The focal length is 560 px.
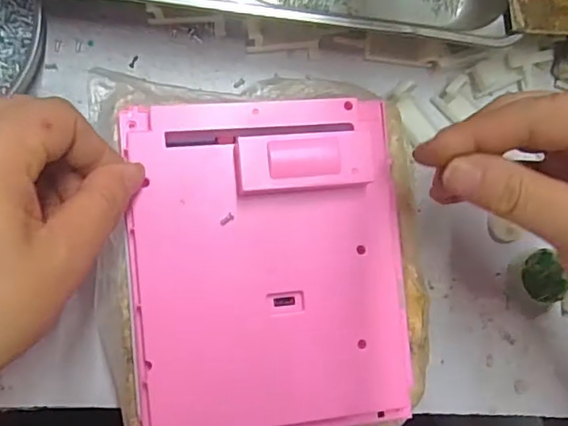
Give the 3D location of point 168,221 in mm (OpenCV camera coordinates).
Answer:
(-52, 4, 251)

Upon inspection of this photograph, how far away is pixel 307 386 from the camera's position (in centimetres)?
25.3

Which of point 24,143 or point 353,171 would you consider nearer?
point 24,143

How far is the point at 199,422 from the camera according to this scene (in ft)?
0.81

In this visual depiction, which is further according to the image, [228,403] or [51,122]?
[228,403]

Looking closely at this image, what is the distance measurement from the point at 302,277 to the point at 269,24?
14.3cm

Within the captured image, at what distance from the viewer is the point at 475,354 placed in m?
0.33

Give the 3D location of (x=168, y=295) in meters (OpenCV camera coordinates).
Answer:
(-0.052, 0.037, 0.250)

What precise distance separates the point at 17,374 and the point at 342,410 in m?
0.17

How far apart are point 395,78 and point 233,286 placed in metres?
0.16

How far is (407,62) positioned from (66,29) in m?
0.19

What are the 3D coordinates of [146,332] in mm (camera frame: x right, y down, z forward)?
(-61, 53, 248)

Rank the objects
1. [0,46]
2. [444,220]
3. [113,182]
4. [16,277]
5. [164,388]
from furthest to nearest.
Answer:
[444,220] → [0,46] → [164,388] → [113,182] → [16,277]

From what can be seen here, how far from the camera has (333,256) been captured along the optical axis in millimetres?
260

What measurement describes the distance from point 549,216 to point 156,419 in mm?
183

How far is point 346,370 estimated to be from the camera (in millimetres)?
256

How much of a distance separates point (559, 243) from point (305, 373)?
0.12m

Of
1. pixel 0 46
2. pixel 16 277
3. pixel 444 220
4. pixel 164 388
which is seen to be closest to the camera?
pixel 16 277

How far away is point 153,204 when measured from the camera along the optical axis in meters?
0.25

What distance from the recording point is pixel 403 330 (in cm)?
26.3

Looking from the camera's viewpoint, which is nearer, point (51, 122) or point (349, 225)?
point (51, 122)

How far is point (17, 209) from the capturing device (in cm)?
18.2

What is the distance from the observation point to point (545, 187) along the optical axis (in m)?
0.20
